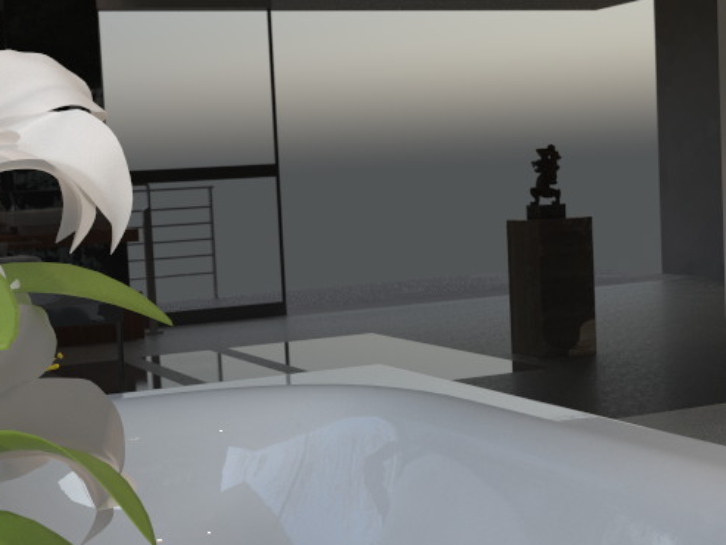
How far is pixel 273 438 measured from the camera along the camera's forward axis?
9.37 ft

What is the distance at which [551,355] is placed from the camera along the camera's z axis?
4883 millimetres

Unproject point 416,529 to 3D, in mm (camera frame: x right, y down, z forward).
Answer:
(103, 507, 2590)

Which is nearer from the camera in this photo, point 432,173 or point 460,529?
point 460,529

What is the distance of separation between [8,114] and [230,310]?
3.66 meters

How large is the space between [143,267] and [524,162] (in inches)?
58.4

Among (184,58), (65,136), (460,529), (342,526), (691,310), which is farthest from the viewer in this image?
(691,310)

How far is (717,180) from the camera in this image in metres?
5.19

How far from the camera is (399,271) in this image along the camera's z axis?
458cm

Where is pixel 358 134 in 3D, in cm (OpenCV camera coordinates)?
(-2, -47, 449)

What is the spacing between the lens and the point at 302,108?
173 inches

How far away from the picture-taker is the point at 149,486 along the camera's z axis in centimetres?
277

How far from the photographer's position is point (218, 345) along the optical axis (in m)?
4.30

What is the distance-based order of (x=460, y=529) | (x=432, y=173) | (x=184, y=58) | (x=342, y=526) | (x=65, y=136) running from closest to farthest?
(x=65, y=136), (x=460, y=529), (x=342, y=526), (x=184, y=58), (x=432, y=173)

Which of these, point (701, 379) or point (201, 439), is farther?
point (701, 379)

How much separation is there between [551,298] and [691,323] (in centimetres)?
65

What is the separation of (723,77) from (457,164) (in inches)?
48.4

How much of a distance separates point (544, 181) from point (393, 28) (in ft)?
2.66

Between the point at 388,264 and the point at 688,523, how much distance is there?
105 inches

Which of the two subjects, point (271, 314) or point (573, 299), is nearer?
point (271, 314)

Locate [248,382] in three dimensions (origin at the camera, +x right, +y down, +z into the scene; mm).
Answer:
(-268, 256, 3030)

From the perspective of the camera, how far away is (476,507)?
243cm

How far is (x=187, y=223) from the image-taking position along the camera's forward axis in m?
4.23
